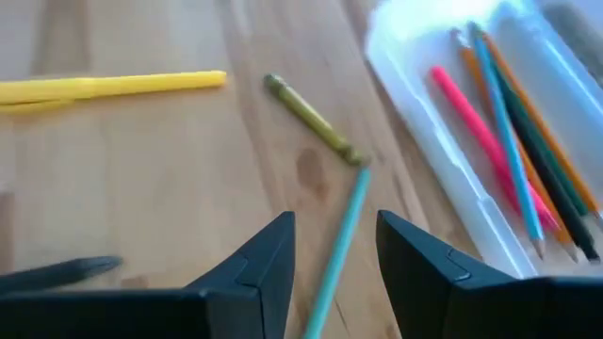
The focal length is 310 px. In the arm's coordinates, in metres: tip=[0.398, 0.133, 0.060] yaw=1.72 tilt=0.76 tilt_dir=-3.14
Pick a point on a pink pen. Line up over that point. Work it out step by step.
Pink pen: at (488, 141)
Going straight down, the gripper lands at: (308, 248)
Gap right in the image ≈ 0.126 m
Gap up in the image ≈ 0.075 m
Image right, in the arm's axes = (cos(yaw), sin(yaw)) = (cos(1.72), sin(1.72)) = (-0.149, 0.989)
Image up, in the arm's axes = (-sin(yaw), cos(yaw)) = (-0.989, -0.149)
Move = gap right · image right + gap up · image up = 0.126 · (-0.149, 0.989) + 0.075 · (-0.989, -0.149) = (-0.093, 0.113) m
New position = tip + move = (0.398, 0.133) + (-0.093, 0.113) = (0.305, 0.246) m
Length of the move = √((-0.093)² + 0.113²) = 0.146 m
Already lined up (within 0.02 m)? 0.146 ≥ 0.02, so no
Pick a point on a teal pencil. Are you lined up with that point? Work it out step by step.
Teal pencil: at (342, 244)
Going straight down, the gripper lands at: (308, 248)
Gap right in the image ≈ 0.020 m
Gap up in the image ≈ 0.002 m
Image right, in the arm's axes = (cos(yaw), sin(yaw)) = (cos(1.72), sin(1.72)) = (-0.149, 0.989)
Image up, in the arm's axes = (-sin(yaw), cos(yaw)) = (-0.989, -0.149)
Move = gap right · image right + gap up · image up = 0.020 · (-0.149, 0.989) + 0.002 · (-0.989, -0.149) = (-0.005, 0.019) m
New position = tip + move = (0.398, 0.133) + (-0.005, 0.019) = (0.393, 0.152) m
Length of the move = √((-0.005)² + 0.019²) = 0.01965 m
Lined up (within 0.02 m)? 0.01965 < 0.02, so yes
